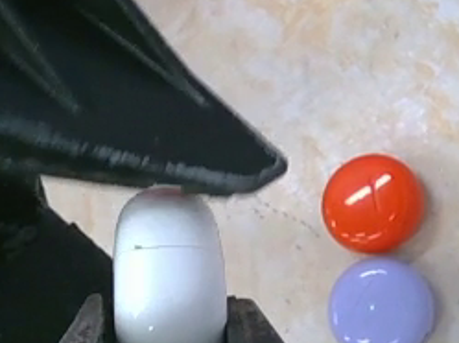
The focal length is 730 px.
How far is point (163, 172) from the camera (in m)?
0.129
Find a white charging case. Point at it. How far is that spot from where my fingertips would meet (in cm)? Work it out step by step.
Where the fingertips would meet: at (184, 312), depth ~ 14.9 cm
White charging case: at (170, 249), depth ~ 12.4 cm
Forward = object depth - fingertip depth = 12.4 - 14.9 = -2.5 cm
Right of the fingertips ~ -0.2 cm
Down from the fingertips ~ -1.4 cm
Distance = sqrt(forward**2 + right**2 + down**2) = sqrt((-2.5)**2 + (-0.2)**2 + (-1.4)**2) = 2.9 cm
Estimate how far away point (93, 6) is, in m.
0.150
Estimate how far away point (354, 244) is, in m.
0.349
